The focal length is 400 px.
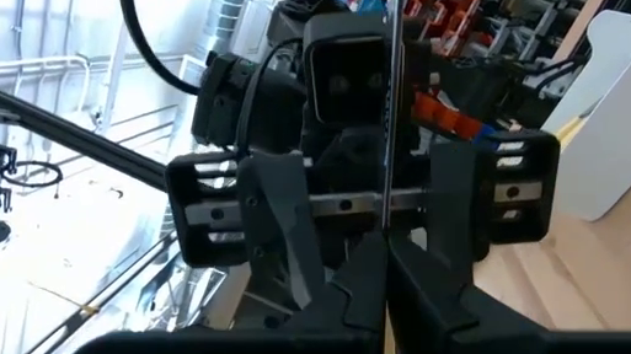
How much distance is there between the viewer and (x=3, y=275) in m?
2.902

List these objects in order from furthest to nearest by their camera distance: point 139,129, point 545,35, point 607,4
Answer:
point 139,129, point 545,35, point 607,4

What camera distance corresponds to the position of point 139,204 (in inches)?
161.95

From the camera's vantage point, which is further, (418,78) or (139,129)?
(139,129)

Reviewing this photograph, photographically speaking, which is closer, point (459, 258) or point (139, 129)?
point (459, 258)

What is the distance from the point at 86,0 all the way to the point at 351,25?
3182 millimetres

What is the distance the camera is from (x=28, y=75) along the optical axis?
255.9 cm

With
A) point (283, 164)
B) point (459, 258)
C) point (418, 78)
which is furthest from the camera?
point (418, 78)

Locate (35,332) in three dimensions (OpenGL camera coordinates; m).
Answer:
(-2.289, -1.277, -3.392)

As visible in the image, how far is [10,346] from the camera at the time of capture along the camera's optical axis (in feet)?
10.567

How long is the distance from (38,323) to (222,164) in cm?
407.9

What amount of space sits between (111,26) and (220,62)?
10.764 ft

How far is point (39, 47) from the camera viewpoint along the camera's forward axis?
2.572 m

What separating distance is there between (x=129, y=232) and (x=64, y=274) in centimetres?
75.8

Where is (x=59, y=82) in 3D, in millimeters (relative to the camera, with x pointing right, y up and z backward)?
(-1734, 639, -2830)

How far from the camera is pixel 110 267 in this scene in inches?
159.80

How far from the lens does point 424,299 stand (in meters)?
0.067

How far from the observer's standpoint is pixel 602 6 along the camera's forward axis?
54.2cm

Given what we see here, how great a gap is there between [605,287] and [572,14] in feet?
6.636

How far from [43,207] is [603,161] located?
3.468 m

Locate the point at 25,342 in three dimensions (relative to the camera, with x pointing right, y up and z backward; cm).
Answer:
(-232.7, -133.3, -333.7)

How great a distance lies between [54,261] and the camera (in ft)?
10.890

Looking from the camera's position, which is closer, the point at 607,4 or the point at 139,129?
the point at 607,4
